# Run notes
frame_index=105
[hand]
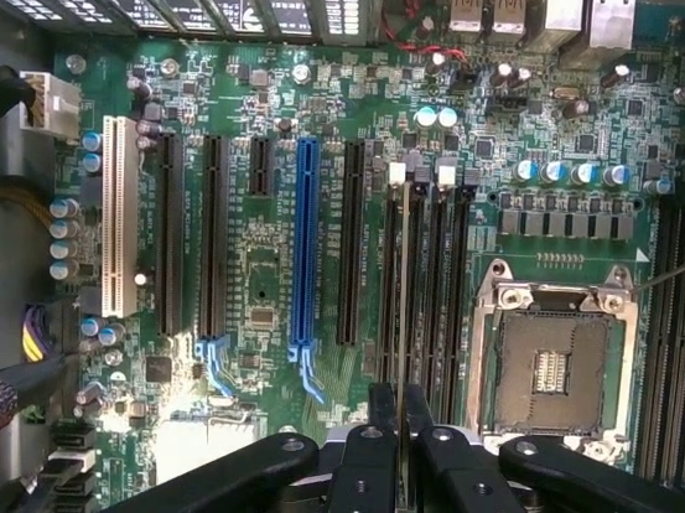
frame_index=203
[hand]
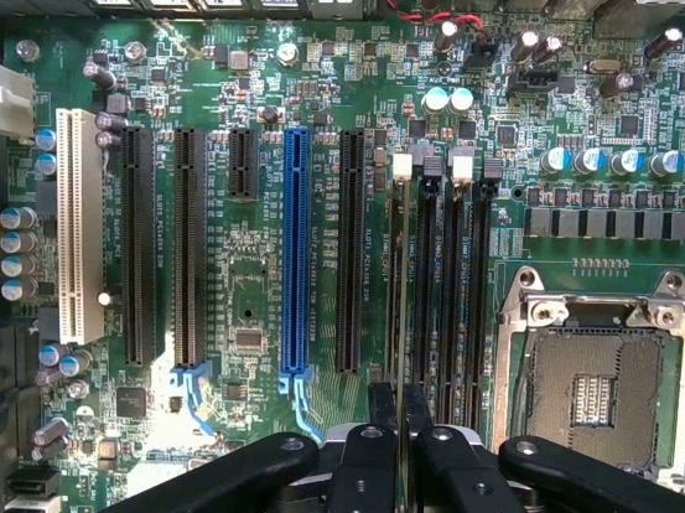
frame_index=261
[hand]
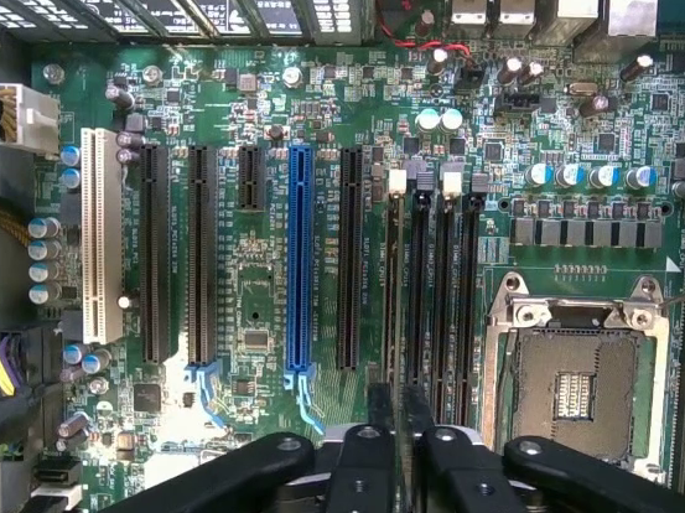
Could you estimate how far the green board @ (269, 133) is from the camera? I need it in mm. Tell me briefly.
The range from the camera to the green board @ (269, 133) is 199 millimetres.
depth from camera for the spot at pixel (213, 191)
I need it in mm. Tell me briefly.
The camera is separated from the spot at pixel (213, 191) by 199 millimetres.
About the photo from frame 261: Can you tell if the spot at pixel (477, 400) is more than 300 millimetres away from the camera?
No
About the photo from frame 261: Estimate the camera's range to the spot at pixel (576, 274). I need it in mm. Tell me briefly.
From where the picture was taken, the spot at pixel (576, 274) is about 198 millimetres away.
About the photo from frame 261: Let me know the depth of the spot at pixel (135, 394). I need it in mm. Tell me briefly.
The spot at pixel (135, 394) lies at roughly 208 millimetres from the camera.
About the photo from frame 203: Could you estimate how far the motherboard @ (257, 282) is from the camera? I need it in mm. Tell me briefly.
In camera coordinates, the motherboard @ (257, 282) has a depth of 188 millimetres.
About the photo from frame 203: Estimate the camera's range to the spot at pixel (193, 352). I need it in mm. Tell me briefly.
In camera coordinates, the spot at pixel (193, 352) has a depth of 183 millimetres.
